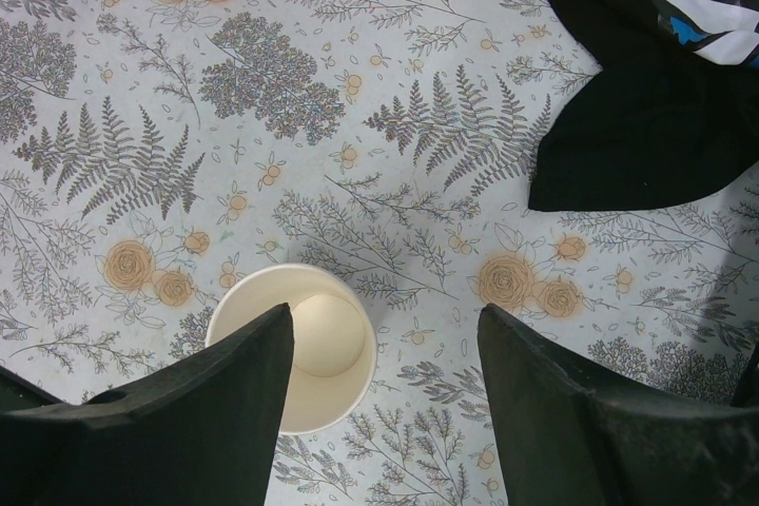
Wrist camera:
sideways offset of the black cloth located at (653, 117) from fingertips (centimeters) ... 19.5 right
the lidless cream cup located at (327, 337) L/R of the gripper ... left
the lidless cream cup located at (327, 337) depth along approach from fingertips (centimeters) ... 9.2
